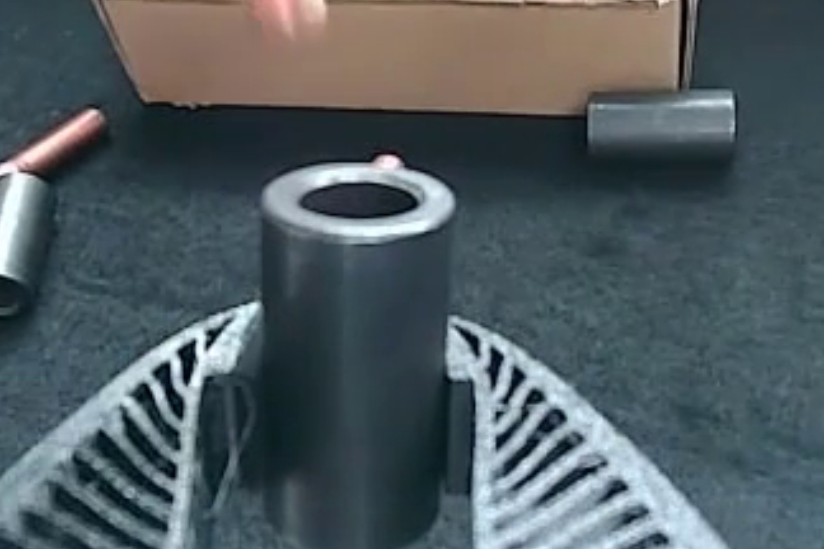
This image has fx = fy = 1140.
real length of the loose sleeve at [667, 123]:
3.5 centimetres
the loose sleeve at [667, 123] breadth:
1.6 centimetres
far object the box vs the dark sleeve at [359, 349]:
the box
